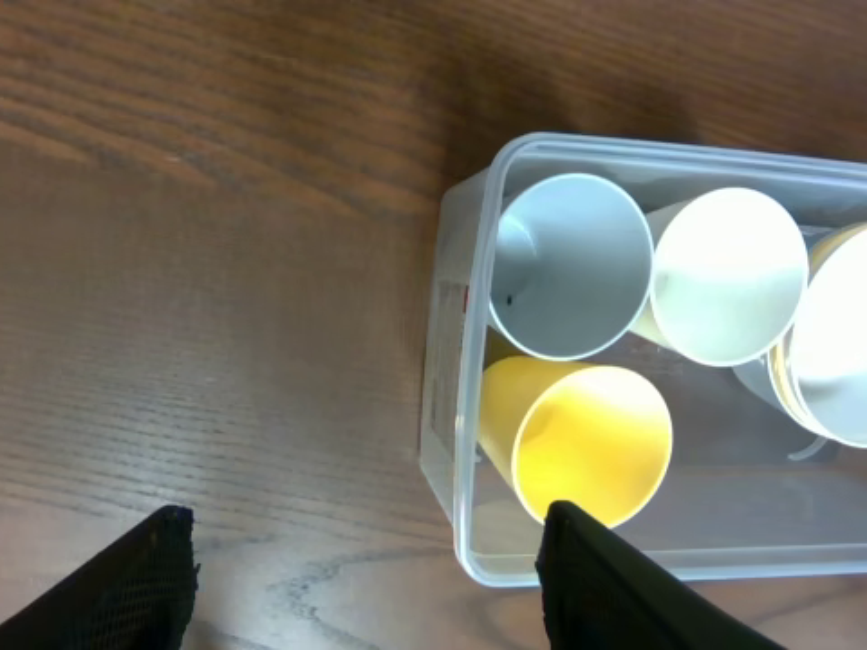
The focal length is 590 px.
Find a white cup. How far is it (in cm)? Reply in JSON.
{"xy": [573, 244], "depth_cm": 28.7}
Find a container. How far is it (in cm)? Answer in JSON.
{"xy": [766, 508], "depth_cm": 36.2}
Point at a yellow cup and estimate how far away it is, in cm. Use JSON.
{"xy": [573, 416], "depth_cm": 30.3}
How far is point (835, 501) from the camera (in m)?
0.39
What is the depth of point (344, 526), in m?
0.34
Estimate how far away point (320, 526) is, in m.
0.33
